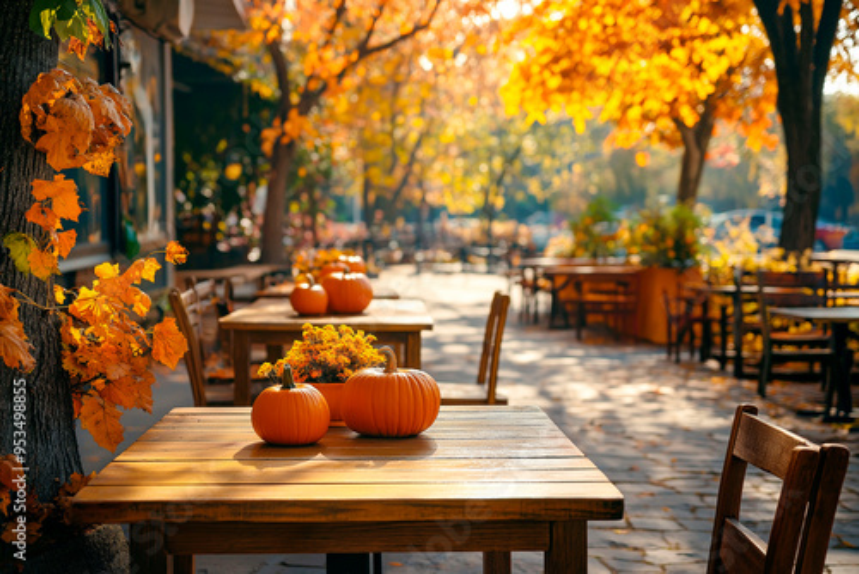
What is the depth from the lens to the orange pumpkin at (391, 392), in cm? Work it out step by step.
Opposite edges: (341, 395), (440, 395)
True span across the view ≈ 30.1 cm
Apparent span = 440 - 341 = 99 px
Focal length ≈ 960 px
Distance = focal length · true span / apparent span = 960 · 30.1 / 99 = 291.9 cm
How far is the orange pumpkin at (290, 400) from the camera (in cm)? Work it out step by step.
Opposite edges: (263, 390), (319, 440)
True span across the view ≈ 21.8 cm
Apparent span = √((319 - 263)² + (440 - 390)²) = 75 px
Distance = focal length · true span / apparent span = 960 · 21.8 / 75 = 279.0 cm
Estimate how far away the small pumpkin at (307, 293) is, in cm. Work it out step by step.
Opposite edges: (308, 273), (308, 315)
True span across the view ≈ 26.0 cm
Apparent span = 315 - 273 = 42 px
Distance = focal length · true span / apparent span = 960 · 26.0 / 42 = 594.3 cm
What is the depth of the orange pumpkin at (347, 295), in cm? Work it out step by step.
Opposite edges: (323, 287), (372, 288)
True span across the view ≈ 31.7 cm
Apparent span = √((372 - 323)² + (288 - 287)²) = 49 px
Distance = focal length · true span / apparent span = 960 · 31.7 / 49 = 621.1 cm
